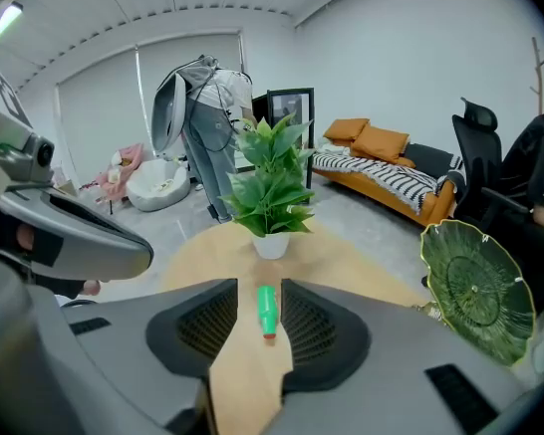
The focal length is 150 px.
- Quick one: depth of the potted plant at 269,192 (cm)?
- Somewhere near 24.7 cm.
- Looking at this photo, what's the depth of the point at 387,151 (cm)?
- 126.7 cm from the camera.
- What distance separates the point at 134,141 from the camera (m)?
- I'd say 1.765 m.
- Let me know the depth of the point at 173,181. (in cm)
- Looks like 181.1 cm.
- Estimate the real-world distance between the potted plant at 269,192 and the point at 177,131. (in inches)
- Roughly 27.3 in in a straight line.
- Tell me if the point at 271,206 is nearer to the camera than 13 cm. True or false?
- false
